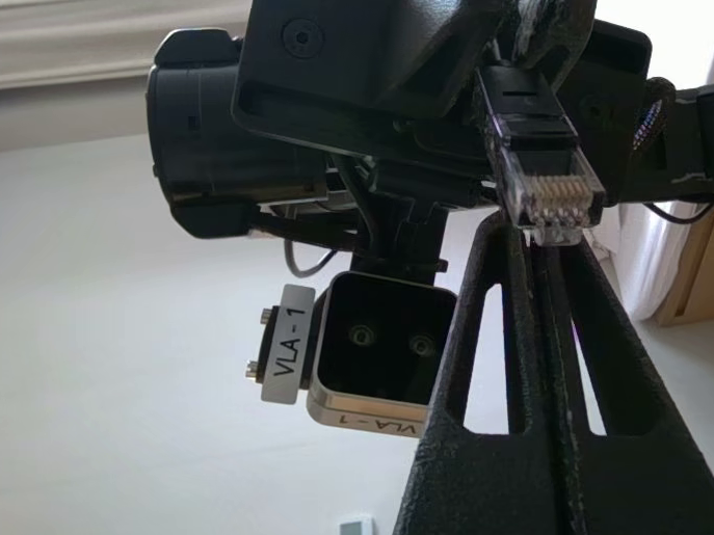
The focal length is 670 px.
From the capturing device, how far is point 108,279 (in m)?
2.073

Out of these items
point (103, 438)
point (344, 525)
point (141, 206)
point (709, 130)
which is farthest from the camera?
point (141, 206)

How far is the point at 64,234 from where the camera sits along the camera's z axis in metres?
2.242

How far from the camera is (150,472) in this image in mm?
1632

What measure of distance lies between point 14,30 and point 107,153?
1.501 ft

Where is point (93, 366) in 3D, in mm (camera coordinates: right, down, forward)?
(-668, 252, 1871)

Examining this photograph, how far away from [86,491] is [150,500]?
0.499ft

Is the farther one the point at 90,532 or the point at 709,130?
the point at 90,532

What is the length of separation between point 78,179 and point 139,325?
0.753 metres

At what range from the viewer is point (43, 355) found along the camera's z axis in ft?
6.309

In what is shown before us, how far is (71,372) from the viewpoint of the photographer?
1.867 meters

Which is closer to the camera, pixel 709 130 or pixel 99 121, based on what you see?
pixel 709 130

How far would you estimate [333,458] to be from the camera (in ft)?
5.160

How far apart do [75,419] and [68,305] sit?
392 mm

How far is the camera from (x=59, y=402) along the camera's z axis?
5.927ft

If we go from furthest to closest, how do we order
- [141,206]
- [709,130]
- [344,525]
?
[141,206], [344,525], [709,130]

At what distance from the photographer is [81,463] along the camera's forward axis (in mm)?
1679

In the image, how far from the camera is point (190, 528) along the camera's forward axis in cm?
152.1

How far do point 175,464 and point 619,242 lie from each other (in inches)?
48.76

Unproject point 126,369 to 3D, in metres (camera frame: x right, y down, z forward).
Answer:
(-0.578, 0.258, 1.841)

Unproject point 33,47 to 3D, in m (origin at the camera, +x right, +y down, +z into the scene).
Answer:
(-1.025, -0.713, 2.339)

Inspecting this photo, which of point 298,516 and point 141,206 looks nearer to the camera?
point 298,516

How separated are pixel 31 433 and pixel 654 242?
1551 millimetres
